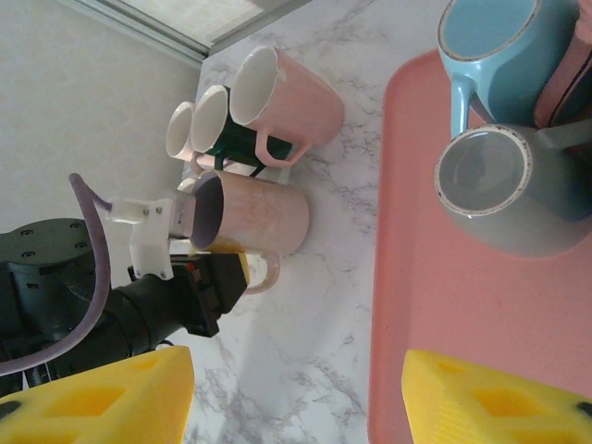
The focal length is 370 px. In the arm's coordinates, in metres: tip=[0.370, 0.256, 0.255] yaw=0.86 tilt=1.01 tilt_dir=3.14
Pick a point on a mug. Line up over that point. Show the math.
Mug: at (254, 217)
Spot straight below the gripper: (546, 341)
Error right in the picture ~ -0.215 m
Error up in the picture ~ 0.116 m
Picture right, in the arm's axes = (cos(yaw), sin(yaw)) = (cos(0.86), sin(0.86)) = (0.652, 0.758)
Picture up, in the arm's axes = (-sin(yaw), cos(yaw)) = (-0.758, 0.652)
Move = error right * picture right + error up * picture up = -0.215 * (0.652, 0.758) + 0.116 * (-0.758, 0.652) = (-0.228, -0.087) m
Target = tip + move = (0.370, 0.256) + (-0.228, -0.087) = (0.142, 0.169) m
Distance to move = sqrt((-0.228)**2 + (-0.087)**2) = 0.244 m
Lined up before moving (within 0.02 m)? 0.244 >= 0.02, so no
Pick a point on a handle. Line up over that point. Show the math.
Handle: at (269, 266)
Spot straight below the gripper: (546, 341)
Error right in the picture ~ -0.261 m
Error up in the picture ~ 0.078 m
Picture right, in the arm's axes = (cos(yaw), sin(yaw)) = (cos(0.86), sin(0.86)) = (0.652, 0.758)
Picture up, in the arm's axes = (-sin(yaw), cos(yaw)) = (-0.758, 0.652)
Move = error right * picture right + error up * picture up = -0.261 * (0.652, 0.758) + 0.078 * (-0.758, 0.652) = (-0.229, -0.147) m
Target = tip + move = (0.370, 0.256) + (-0.229, -0.147) = (0.141, 0.109) m
Distance to move = sqrt((-0.229)**2 + (-0.147)**2) = 0.272 m
Lined up before moving (within 0.02 m)? 0.272 >= 0.02, so no
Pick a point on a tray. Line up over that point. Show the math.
Tray: at (416, 304)
Spot straight below the gripper: (546, 341)
Error right in the picture ~ -0.095 m
Error up in the picture ~ 0.029 m
Picture right, in the arm's axes = (cos(yaw), sin(yaw)) = (cos(0.86), sin(0.86)) = (0.652, 0.758)
Picture up, in the arm's axes = (-sin(yaw), cos(yaw)) = (-0.758, 0.652)
Move = error right * picture right + error up * picture up = -0.095 * (0.652, 0.758) + 0.029 * (-0.758, 0.652) = (-0.084, -0.053) m
Target = tip + move = (0.370, 0.256) + (-0.084, -0.053) = (0.286, 0.203) m
Distance to move = sqrt((-0.084)**2 + (-0.053)**2) = 0.099 m
Lined up before moving (within 0.02 m)? 0.099 >= 0.02, so no
